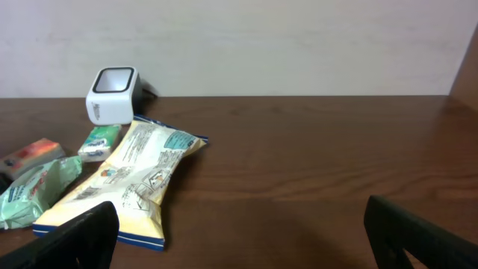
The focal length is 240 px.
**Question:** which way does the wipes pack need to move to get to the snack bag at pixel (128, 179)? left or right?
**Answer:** Right.

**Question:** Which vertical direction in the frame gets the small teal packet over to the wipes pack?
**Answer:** Down.

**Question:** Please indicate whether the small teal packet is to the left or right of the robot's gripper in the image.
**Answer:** Left.

